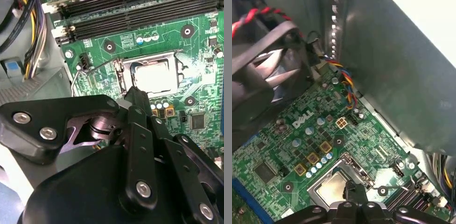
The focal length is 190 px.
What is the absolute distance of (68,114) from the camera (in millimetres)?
89

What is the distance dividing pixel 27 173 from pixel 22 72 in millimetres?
189

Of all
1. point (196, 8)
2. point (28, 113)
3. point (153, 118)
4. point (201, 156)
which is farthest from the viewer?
point (196, 8)

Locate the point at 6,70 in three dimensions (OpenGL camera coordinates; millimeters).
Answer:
(-127, 50, -229)

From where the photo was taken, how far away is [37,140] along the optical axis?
2.73 inches

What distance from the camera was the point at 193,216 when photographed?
0.060 m

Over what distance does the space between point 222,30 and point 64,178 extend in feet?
0.596

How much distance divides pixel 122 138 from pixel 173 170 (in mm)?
31

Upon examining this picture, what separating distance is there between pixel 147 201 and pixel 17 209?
0.104m

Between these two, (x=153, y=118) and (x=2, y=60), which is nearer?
(x=153, y=118)

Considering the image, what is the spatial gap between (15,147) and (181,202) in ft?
0.219

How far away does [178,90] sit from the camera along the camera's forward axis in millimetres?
199

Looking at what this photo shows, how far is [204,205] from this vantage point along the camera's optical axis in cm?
6.6

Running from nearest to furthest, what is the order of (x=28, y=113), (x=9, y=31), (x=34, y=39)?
(x=28, y=113), (x=34, y=39), (x=9, y=31)

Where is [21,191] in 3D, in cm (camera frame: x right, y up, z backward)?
(-3.3, -2.9, -7.0)

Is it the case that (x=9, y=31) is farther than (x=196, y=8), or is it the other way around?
(x=9, y=31)

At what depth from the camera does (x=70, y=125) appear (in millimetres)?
93

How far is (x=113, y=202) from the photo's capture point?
0.204ft

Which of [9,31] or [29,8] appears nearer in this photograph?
[29,8]

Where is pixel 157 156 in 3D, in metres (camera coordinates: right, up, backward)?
(0.025, -0.024, -0.100)

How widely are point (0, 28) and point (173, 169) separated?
0.722 ft

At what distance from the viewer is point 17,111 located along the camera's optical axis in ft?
0.254

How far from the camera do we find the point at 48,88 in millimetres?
180
